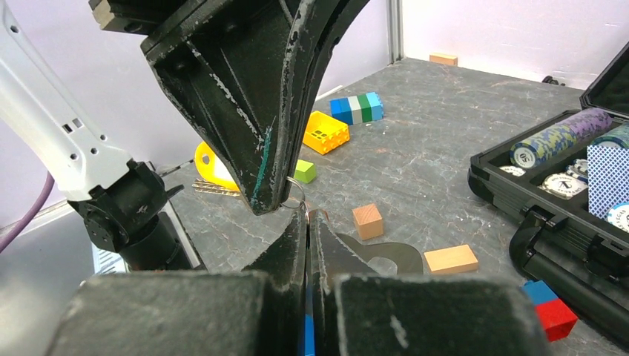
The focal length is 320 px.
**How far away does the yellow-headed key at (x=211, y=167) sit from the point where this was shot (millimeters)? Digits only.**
160

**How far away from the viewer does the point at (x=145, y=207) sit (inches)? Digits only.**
14.2

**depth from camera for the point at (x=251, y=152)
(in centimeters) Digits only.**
14.1

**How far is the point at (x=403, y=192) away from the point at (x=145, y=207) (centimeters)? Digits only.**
33.4

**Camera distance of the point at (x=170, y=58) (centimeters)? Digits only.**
12.4

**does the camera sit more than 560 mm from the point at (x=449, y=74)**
yes

